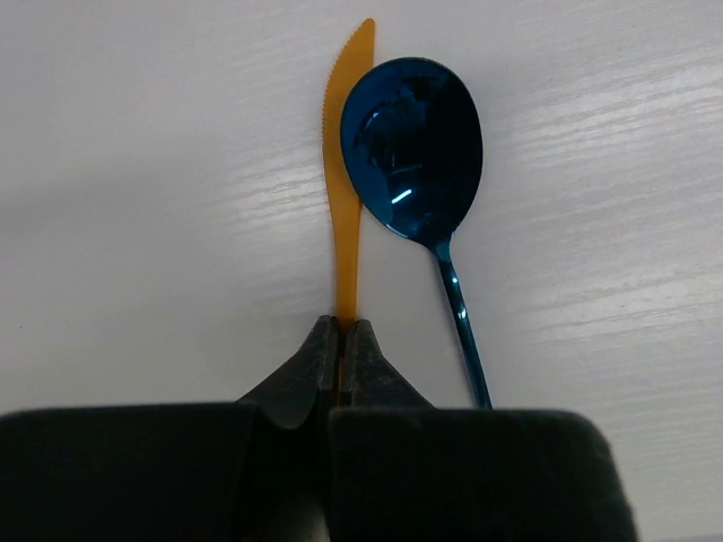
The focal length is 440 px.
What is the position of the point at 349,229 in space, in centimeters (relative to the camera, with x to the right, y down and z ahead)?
(-0.5, -1.5, 14.3)

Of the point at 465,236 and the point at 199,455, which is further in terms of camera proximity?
the point at 465,236

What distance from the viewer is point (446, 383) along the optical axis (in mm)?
155

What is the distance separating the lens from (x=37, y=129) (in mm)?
142

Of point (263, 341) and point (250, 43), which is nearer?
point (250, 43)

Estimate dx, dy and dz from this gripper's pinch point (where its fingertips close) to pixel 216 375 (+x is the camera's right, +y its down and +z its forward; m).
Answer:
(-0.048, 0.019, 0.010)

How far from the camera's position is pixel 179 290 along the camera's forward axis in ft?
0.501

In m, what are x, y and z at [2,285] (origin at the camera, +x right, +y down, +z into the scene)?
(-0.129, 0.003, 0.156)

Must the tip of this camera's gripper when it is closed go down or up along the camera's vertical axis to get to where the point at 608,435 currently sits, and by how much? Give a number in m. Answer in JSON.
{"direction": "down", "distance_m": 0.040}

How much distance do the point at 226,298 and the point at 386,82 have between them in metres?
0.087

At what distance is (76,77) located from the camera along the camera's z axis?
5.43 inches

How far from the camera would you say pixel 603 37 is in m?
0.127

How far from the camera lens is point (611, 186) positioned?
0.447ft

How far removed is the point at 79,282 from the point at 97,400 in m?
0.046

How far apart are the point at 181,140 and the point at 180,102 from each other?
0.038ft

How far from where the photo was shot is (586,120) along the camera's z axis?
0.433ft

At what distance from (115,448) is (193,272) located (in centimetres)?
12.6

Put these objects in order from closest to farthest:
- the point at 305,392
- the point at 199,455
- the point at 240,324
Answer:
the point at 199,455, the point at 305,392, the point at 240,324

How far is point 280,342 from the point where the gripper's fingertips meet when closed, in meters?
0.025

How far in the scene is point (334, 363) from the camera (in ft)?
0.348

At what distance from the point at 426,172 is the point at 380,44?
4.1 centimetres

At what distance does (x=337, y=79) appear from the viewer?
0.133 m

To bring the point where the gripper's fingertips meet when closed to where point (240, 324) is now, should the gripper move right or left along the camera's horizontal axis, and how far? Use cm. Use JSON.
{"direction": "left", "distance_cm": 3.8}

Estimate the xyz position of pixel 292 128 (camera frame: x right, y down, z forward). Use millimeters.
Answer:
(-23, -47, 138)

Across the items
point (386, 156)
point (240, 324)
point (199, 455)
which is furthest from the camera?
point (240, 324)

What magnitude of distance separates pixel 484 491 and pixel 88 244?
16.1cm

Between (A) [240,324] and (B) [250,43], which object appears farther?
(A) [240,324]
